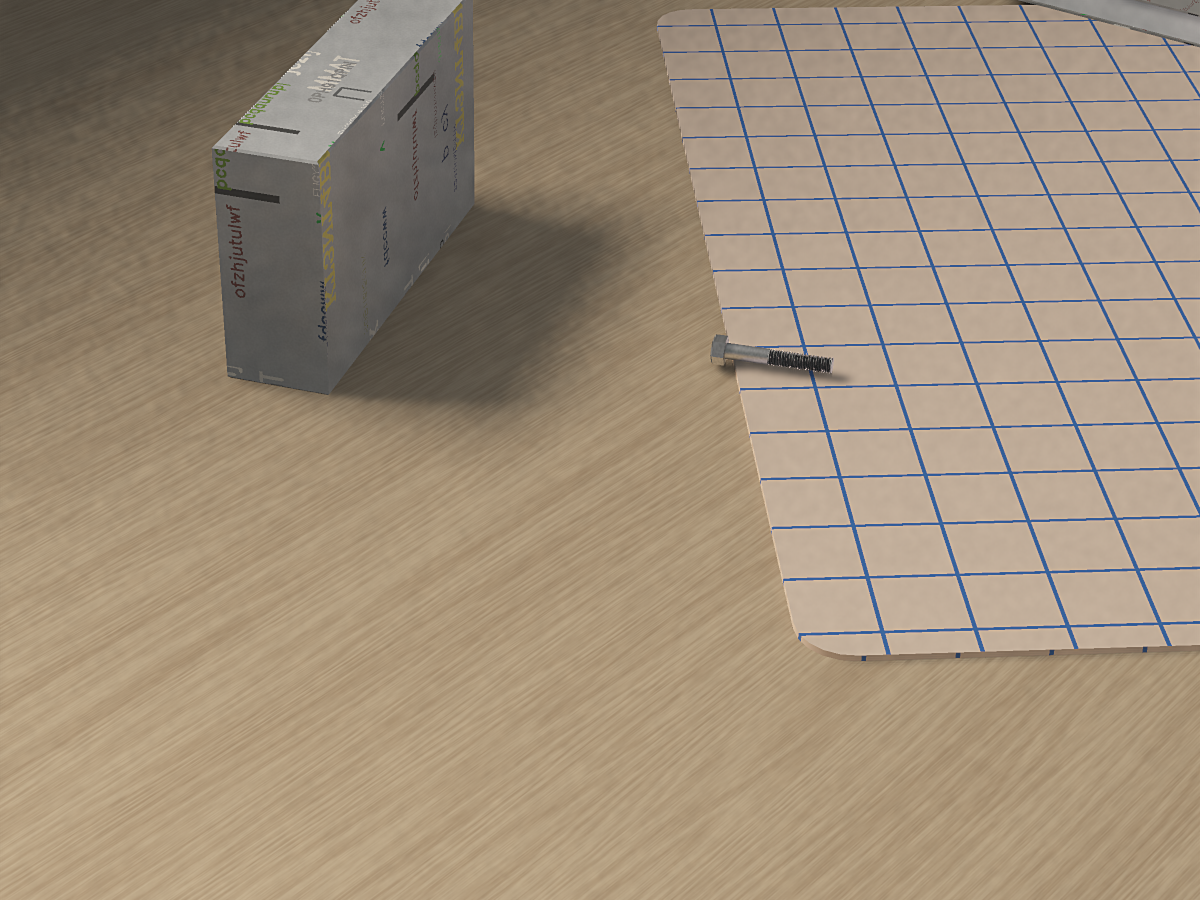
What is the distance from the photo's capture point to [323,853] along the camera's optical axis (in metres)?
0.714

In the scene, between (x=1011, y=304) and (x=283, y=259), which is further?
(x=1011, y=304)

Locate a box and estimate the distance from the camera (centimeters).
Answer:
[343, 188], 89.3 centimeters

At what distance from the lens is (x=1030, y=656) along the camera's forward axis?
795mm

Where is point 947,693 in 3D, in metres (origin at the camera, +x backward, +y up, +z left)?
(-0.779, -0.073, -0.104)

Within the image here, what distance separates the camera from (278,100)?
2.973 feet

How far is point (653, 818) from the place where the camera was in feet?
2.391

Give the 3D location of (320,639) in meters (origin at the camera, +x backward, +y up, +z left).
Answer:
(-0.796, -0.058, 0.085)

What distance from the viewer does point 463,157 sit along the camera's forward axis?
1015mm

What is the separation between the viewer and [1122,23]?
119.6 cm

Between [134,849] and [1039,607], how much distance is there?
0.289 metres

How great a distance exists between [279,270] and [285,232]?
0.61 inches

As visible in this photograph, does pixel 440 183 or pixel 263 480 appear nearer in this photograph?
pixel 263 480

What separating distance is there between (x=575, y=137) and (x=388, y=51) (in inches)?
6.51

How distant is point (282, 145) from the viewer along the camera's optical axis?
0.877 m

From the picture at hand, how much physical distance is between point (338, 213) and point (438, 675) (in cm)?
19.0

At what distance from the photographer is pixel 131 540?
83.9 centimetres

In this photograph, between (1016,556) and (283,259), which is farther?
(283,259)
